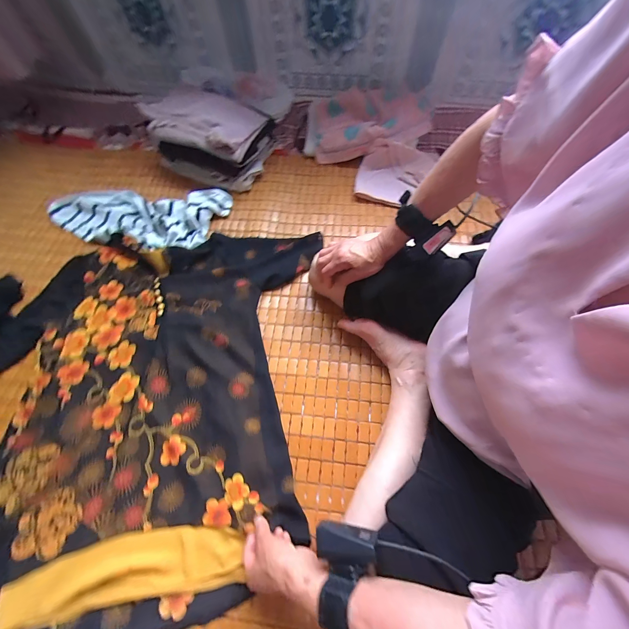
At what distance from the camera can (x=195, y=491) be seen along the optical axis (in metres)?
0.458

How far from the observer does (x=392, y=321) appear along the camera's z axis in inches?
20.87

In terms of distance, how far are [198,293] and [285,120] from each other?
0.608 meters

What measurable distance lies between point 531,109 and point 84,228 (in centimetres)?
92.9

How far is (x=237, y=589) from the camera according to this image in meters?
0.406

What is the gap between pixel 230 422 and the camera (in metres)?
0.492

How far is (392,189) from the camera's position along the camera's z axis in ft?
2.377

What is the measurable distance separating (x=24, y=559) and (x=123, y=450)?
186 millimetres

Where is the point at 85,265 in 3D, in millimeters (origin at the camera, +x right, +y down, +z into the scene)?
(-528, -112, 644)

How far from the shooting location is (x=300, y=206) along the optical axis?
2.435ft

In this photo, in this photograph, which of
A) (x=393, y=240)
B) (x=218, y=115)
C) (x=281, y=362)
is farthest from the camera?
(x=218, y=115)

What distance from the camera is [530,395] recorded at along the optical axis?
212mm

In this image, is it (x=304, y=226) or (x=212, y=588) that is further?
(x=304, y=226)

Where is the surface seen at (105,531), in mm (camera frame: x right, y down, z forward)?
(-329, 342, 440)

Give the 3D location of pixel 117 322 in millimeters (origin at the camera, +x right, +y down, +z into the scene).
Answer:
(-428, 16, 607)

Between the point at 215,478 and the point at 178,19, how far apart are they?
1.110m

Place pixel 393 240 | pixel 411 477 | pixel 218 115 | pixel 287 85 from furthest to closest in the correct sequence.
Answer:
pixel 287 85 → pixel 218 115 → pixel 393 240 → pixel 411 477

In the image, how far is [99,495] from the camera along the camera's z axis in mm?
462

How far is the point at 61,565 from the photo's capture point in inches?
16.50

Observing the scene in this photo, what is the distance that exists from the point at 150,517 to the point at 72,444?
0.652 feet

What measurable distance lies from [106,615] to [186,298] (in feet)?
1.671

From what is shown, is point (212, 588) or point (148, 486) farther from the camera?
point (148, 486)

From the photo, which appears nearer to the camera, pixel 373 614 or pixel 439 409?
pixel 373 614
